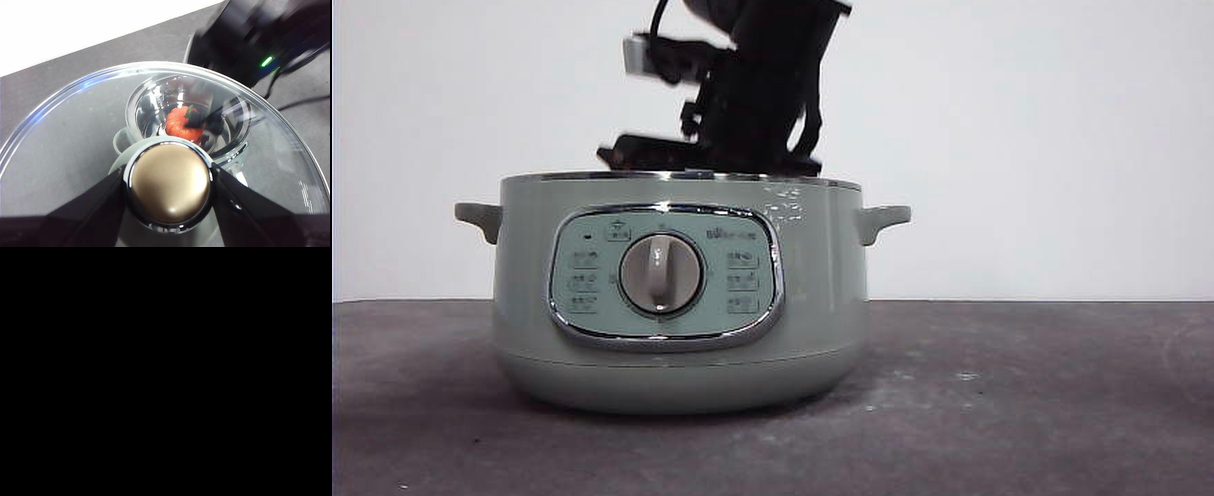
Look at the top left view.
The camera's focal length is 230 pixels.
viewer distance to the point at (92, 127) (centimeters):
56
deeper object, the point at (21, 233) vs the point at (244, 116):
point at (244, 116)
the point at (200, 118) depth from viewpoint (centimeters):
21
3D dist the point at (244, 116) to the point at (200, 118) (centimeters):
4
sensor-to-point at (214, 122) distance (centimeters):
20
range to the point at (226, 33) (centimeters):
27
